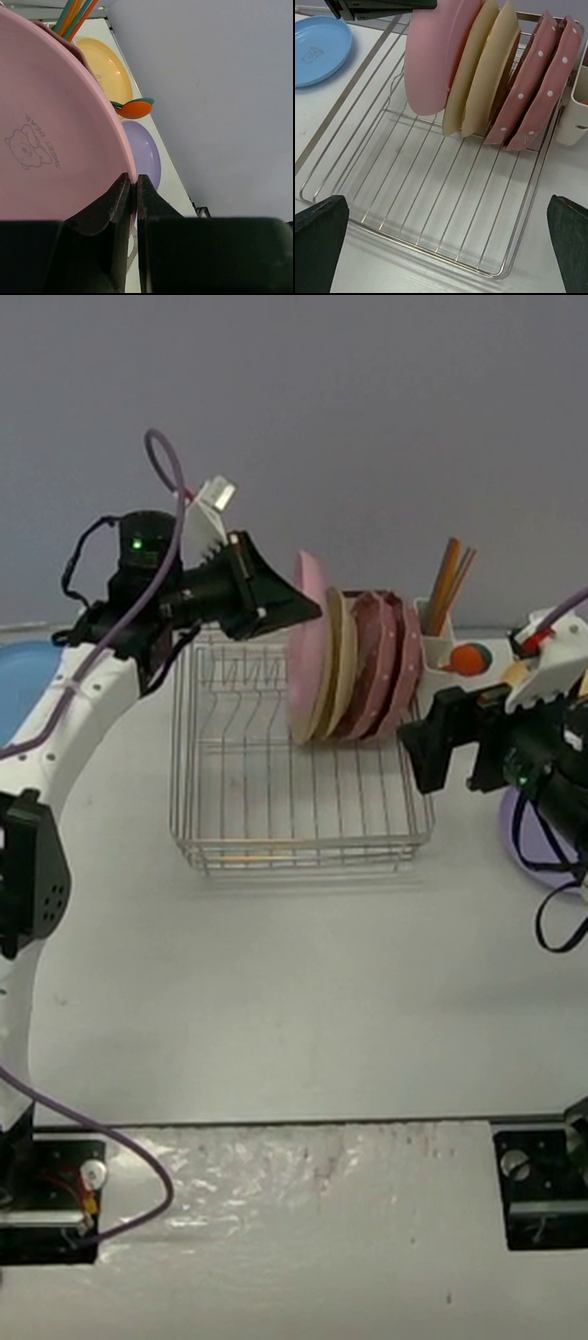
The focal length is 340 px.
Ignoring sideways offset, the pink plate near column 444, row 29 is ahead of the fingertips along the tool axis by 22.7 centimeters.
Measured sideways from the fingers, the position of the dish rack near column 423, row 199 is 3.5 centimeters to the left.
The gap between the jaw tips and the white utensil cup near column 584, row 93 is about 34.9 centimeters.
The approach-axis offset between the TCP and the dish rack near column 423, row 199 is 20.1 centimeters.
